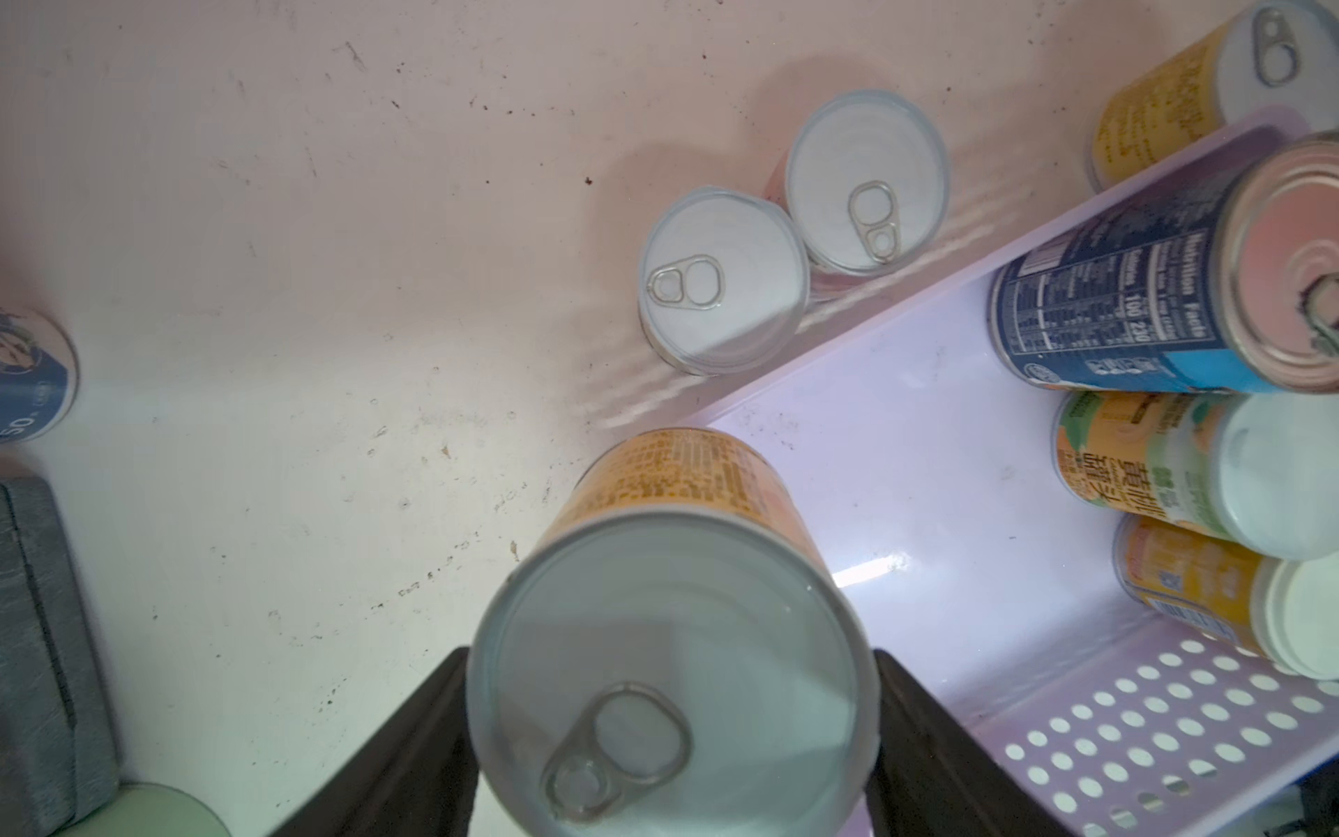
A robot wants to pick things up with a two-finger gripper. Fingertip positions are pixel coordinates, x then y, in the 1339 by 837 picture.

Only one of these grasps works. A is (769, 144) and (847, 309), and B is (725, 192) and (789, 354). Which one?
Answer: A

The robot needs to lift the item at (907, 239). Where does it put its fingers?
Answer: [[739, 182], [819, 324]]

